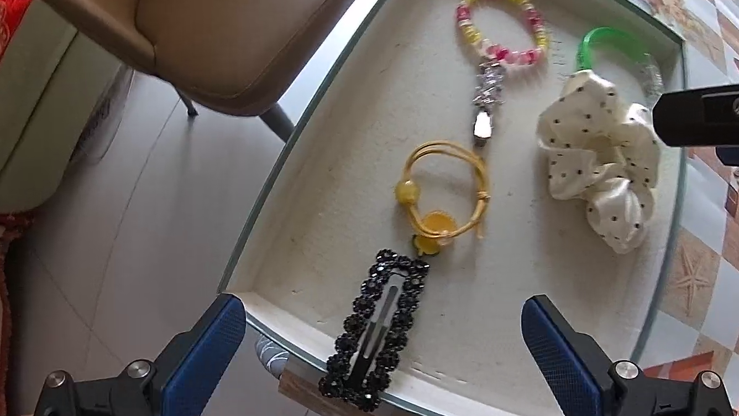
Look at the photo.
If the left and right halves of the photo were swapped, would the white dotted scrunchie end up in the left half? yes
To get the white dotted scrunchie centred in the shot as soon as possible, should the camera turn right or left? right
